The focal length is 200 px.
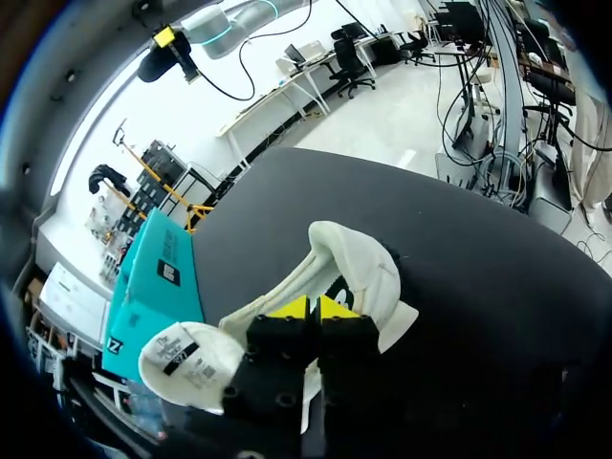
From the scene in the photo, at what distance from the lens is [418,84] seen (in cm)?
198.5

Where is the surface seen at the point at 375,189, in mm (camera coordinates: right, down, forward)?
(94, -51, 277)

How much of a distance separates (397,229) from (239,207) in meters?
0.385

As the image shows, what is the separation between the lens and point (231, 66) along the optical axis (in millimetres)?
2094

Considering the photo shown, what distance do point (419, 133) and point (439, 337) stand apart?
5.849 feet

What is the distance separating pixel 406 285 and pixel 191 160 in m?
3.044

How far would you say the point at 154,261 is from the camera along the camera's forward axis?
1.014 feet

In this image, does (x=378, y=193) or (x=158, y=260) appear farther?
(x=158, y=260)

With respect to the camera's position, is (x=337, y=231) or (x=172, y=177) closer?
(x=337, y=231)

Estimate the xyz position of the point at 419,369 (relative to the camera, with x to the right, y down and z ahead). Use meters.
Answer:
(0.095, 0.126, 0.123)

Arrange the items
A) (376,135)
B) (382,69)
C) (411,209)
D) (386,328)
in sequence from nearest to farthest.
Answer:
(386,328)
(411,209)
(376,135)
(382,69)

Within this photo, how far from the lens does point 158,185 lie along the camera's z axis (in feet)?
6.508

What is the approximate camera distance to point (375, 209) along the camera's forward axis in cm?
25.6

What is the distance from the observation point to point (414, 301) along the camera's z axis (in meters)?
0.165

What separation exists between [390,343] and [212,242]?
0.443 m

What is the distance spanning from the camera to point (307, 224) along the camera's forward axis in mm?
310

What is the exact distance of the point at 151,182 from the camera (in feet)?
6.310

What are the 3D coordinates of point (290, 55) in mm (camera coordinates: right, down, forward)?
(-298, -2541, 2221)

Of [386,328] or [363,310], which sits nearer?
[363,310]

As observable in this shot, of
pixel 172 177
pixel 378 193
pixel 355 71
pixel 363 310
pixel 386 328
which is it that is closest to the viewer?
pixel 363 310

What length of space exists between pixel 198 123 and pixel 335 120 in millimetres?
1910

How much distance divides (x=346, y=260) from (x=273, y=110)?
10.900ft

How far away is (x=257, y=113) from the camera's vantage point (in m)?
2.692
